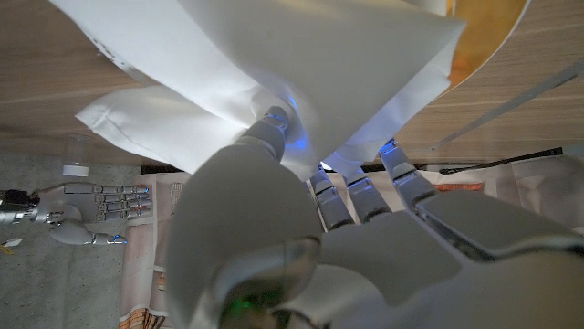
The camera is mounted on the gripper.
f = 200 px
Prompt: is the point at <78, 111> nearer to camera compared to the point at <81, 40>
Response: No

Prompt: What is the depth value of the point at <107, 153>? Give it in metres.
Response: 0.635

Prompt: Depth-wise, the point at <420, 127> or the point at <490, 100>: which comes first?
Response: point at <490, 100>

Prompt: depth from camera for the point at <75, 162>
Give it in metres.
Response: 0.418

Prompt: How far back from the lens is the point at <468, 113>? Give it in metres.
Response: 0.252

